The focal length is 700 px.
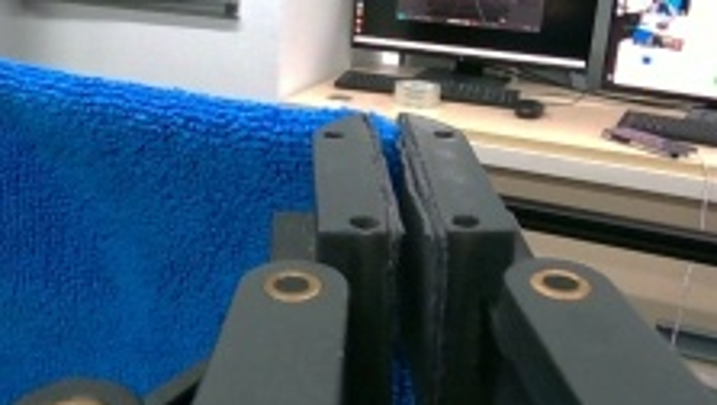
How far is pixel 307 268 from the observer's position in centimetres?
7.4

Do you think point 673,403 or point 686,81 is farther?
point 686,81

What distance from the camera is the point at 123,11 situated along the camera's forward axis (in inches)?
61.57

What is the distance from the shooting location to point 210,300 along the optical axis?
0.15m

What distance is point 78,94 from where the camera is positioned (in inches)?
6.07

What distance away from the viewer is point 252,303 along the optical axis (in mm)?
68

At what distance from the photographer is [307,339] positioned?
0.06 meters

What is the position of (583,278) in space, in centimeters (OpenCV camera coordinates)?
(2.1, 0.7, 6.9)

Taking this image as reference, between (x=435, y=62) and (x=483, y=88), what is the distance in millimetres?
232

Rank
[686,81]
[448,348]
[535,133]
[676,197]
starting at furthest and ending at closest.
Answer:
[686,81], [535,133], [676,197], [448,348]

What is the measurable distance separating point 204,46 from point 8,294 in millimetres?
1415

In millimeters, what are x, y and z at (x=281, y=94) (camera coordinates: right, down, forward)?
(-170, -236, 1506)

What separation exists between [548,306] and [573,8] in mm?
1693

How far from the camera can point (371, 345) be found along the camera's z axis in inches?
3.11

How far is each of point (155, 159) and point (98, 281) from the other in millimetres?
40

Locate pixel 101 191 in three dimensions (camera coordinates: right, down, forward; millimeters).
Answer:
(-59, -3, 157)

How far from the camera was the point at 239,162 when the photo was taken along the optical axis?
5.37 inches

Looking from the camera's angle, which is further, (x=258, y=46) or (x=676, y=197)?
(x=258, y=46)

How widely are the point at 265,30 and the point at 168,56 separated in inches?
10.20

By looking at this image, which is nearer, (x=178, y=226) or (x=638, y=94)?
(x=178, y=226)

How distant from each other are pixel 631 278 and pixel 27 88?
135.3 centimetres

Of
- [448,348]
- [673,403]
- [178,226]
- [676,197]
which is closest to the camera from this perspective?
[673,403]

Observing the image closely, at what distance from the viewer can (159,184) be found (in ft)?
0.48
